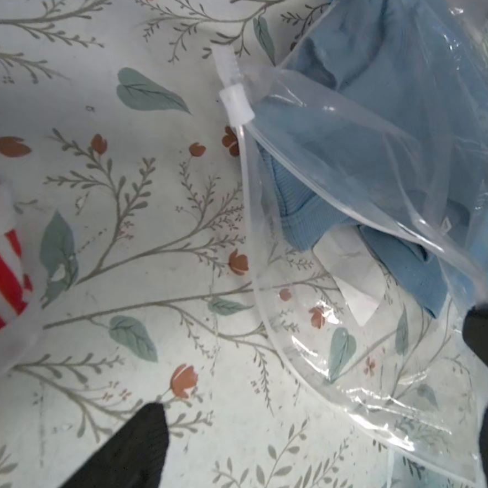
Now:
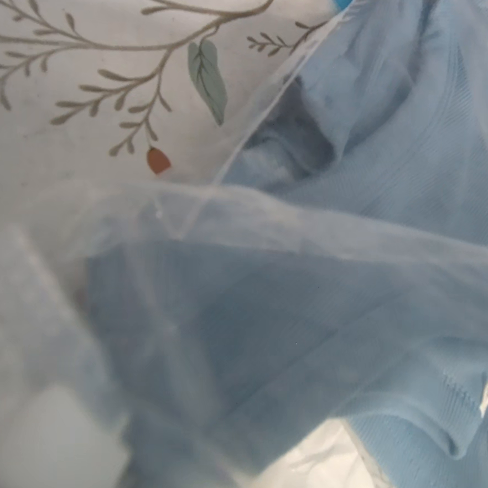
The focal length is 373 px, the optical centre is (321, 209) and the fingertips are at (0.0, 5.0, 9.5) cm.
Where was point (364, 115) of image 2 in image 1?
[353, 65]
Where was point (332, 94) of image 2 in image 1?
[331, 50]
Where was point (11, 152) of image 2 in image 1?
[190, 70]
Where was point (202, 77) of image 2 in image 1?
[261, 37]
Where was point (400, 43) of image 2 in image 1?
[372, 20]
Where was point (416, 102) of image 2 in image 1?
[383, 56]
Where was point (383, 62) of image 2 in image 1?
[362, 32]
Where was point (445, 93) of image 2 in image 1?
[400, 51]
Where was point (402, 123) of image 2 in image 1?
[376, 69]
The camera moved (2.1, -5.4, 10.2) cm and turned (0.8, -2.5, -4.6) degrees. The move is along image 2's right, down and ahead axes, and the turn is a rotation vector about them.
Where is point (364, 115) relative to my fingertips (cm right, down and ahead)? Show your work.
Match in image 1: (353, 65)
Lens distortion: small, but non-square pixels can throw off triangulation
Depth ≈ 15.6 cm
Right of the camera ≈ 1.8 cm
Down from the camera ≈ -3.6 cm
From the fingertips = (right, down, depth) - fingertips = (1.8, -3.6, 15.6) - (0.0, 5.0, 9.5) = (1.8, -8.6, 6.1) cm
Between the fingers? no
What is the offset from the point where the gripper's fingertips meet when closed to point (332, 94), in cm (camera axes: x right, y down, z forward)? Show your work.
Match in image 1: (331, 50)
Lens distortion: small, but non-square pixels can throw off triangulation
Depth ≈ 14.9 cm
Right of the camera ≈ 0.4 cm
Down from the camera ≈ -4.3 cm
From the fingertips = (right, down, depth) - fingertips = (0.4, -4.3, 14.9) - (0.0, 5.0, 9.5) = (0.4, -9.3, 5.4) cm
Between the fingers? no
